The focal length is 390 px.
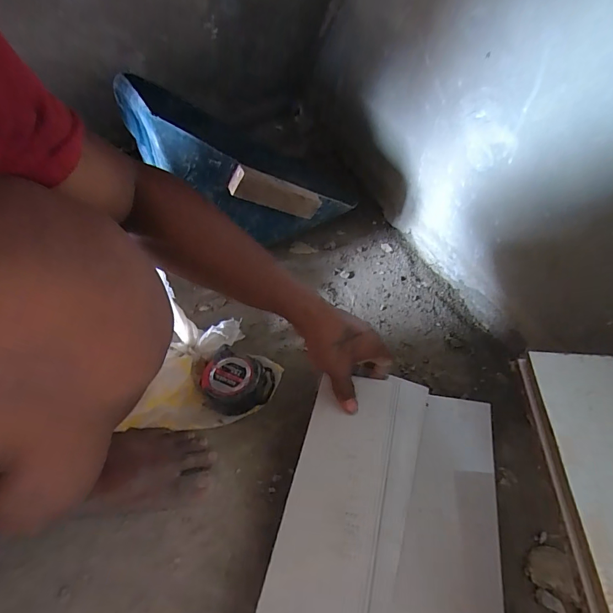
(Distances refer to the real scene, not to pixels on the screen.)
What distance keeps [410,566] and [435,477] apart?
11.2cm

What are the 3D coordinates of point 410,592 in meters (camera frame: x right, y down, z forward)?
(0.124, 0.342, 0.471)

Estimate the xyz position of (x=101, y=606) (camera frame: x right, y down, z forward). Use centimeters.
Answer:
(-19.9, 29.1, 38.2)

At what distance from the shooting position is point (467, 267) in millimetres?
580

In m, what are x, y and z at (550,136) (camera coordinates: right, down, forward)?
(0.237, -0.165, 0.383)

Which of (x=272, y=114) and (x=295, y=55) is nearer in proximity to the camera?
(x=295, y=55)

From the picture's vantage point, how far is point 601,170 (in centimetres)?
35.0

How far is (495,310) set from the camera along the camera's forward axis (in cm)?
55.3

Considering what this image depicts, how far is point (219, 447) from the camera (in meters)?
0.480

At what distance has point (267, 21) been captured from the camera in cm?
72.1

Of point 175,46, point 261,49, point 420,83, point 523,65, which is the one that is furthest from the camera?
point 261,49

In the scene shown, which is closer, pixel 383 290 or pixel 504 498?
pixel 504 498

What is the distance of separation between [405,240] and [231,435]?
45.5 cm

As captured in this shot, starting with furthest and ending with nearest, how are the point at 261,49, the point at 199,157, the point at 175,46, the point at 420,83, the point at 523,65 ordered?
the point at 261,49
the point at 175,46
the point at 420,83
the point at 199,157
the point at 523,65

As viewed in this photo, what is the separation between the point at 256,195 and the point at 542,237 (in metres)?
0.360

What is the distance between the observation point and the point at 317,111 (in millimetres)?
990

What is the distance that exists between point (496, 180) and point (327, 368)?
303mm

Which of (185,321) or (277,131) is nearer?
(185,321)

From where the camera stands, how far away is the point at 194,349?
535mm

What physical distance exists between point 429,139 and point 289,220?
0.242 metres

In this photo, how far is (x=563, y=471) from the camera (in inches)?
10.14

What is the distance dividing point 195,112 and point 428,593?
0.853 metres

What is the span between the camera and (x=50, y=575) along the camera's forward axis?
1.323ft
